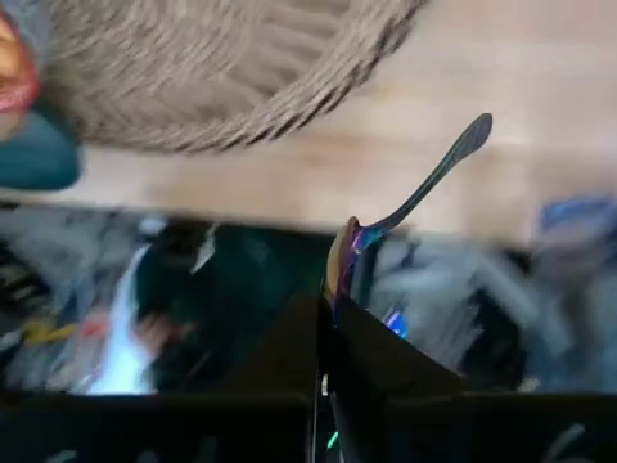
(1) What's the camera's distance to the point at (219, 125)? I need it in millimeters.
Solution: 268 mm
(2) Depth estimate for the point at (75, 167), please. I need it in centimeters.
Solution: 31.1 cm
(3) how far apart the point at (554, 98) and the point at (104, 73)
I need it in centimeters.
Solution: 24.0 cm
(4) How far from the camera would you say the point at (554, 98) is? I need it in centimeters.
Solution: 21.6 cm
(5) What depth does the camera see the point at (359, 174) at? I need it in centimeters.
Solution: 31.4 cm
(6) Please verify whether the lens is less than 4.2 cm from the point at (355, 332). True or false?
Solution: False
